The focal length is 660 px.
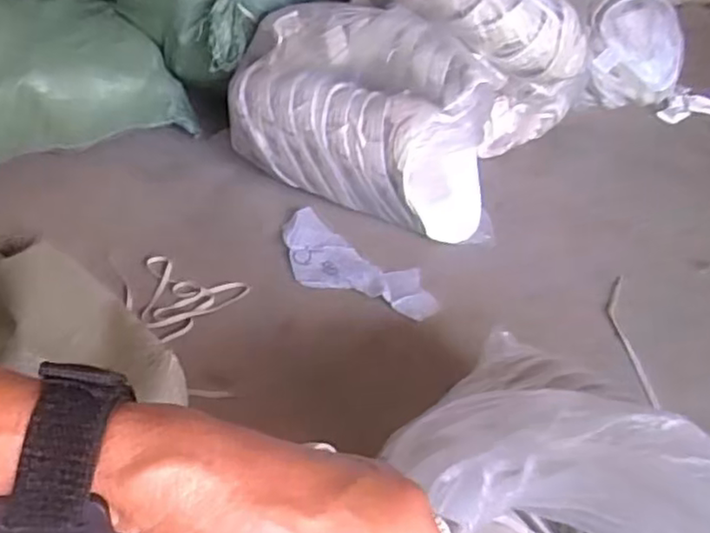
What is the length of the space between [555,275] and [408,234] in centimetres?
24.6

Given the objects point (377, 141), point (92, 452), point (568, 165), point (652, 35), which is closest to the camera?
point (92, 452)

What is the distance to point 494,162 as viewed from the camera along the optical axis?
126.4 cm

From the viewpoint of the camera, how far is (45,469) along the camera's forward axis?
18.2cm

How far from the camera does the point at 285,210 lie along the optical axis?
1163 mm

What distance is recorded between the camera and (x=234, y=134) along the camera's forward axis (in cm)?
120.3

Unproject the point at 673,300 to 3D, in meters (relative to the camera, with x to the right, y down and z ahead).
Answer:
(0.482, 0.052, 0.991)

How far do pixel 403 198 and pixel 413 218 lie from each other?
0.130 ft

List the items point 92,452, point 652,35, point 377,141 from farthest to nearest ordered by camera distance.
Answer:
1. point 652,35
2. point 377,141
3. point 92,452

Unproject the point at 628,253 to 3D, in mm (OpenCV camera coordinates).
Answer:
(445, -20, 1066)

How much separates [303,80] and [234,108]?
13.4 centimetres

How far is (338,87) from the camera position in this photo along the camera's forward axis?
1.082m

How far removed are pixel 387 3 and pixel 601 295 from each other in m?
0.597

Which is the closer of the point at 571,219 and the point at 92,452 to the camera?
the point at 92,452

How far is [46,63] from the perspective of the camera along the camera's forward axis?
111.6 cm

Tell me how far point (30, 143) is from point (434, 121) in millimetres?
701

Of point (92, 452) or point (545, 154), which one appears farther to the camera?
point (545, 154)

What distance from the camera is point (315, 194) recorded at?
117.4cm

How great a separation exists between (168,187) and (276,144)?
219 mm

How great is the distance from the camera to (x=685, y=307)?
977mm

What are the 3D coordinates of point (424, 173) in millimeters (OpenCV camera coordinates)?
(111, -150, 1053)

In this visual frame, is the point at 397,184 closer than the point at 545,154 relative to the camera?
Yes

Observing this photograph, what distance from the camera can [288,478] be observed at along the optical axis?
0.663 ft
